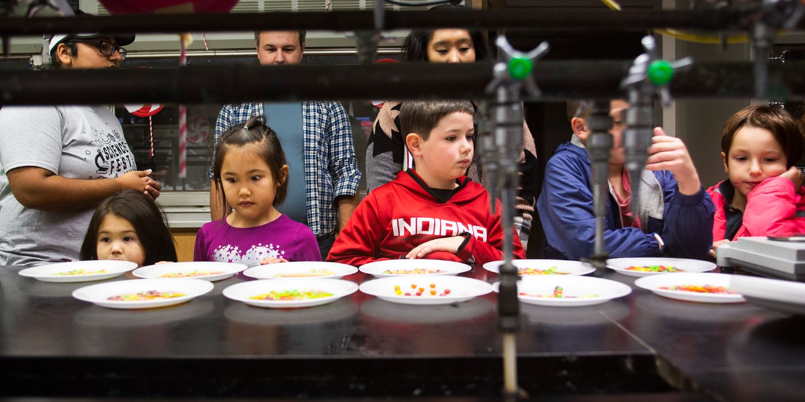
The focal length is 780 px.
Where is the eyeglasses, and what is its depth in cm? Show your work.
Pixel: (105, 46)
Edge pixels: (68, 40), (126, 53)
Span in the image = √((126 - 68)² + (53 - 40)²) = 59 px
True span ≈ 14.3 cm
Depth = focal length · true span / span in the image = 780 · 14.3 / 59 = 189.1 cm
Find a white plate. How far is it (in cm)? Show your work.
Pixel: (142, 286)
Edge pixels: (73, 296), (211, 288)
Span in the image = √((211 - 73)² + (296 - 288)²) = 138 px
True span ≈ 21.6 cm
Depth = focal length · true span / span in the image = 780 · 21.6 / 138 = 122.1 cm
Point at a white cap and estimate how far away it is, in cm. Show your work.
Pixel: (70, 36)
Edge pixels: (50, 41), (133, 37)
Span in the image = √((133 - 50)² + (41 - 37)²) = 83 px
True span ≈ 20.6 cm
Depth = focal length · true span / span in the image = 780 · 20.6 / 83 = 193.6 cm
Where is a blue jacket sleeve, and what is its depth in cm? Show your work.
Pixel: (580, 215)
Edge pixels: (545, 180), (657, 256)
Span in the image = √((657 - 545)² + (256 - 180)²) = 135 px
True span ≈ 30.6 cm
Depth = focal length · true span / span in the image = 780 · 30.6 / 135 = 176.8 cm
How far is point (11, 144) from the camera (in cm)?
178.0
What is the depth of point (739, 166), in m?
1.914
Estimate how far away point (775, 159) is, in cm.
190.0
